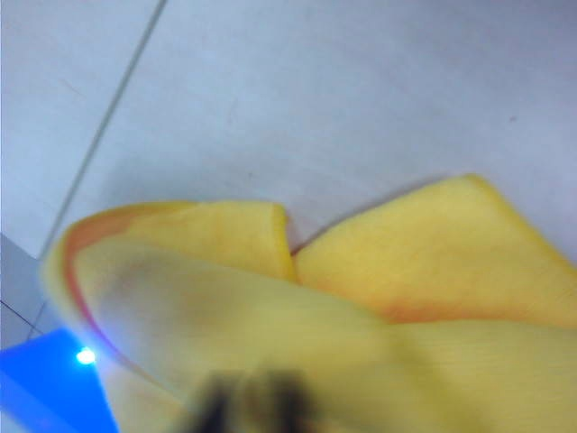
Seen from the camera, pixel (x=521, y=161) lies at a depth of 170 millimetres.
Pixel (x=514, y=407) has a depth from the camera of 148 millimetres.
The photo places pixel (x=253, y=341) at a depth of 143 millimetres.
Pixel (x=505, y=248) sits 163 millimetres from the camera.
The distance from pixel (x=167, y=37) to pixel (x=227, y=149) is 60 millimetres.
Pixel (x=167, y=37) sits 196 millimetres from the camera.
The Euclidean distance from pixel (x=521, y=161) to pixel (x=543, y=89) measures 29 millimetres.
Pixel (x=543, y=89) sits 165 millimetres from the camera.
